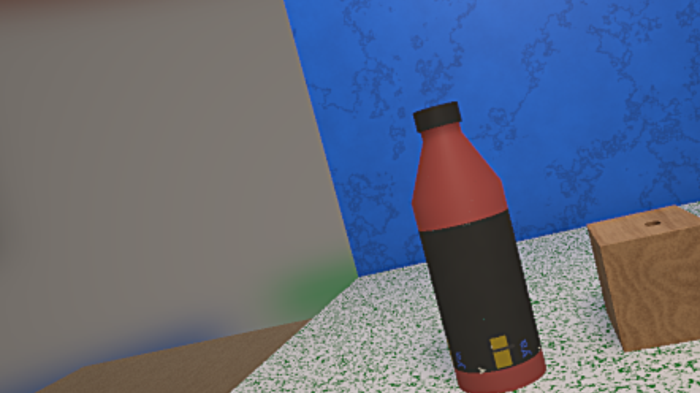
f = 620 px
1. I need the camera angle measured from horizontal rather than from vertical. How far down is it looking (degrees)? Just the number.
2
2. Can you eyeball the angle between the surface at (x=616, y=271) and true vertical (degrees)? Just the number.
1
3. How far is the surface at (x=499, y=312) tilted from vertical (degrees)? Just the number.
0
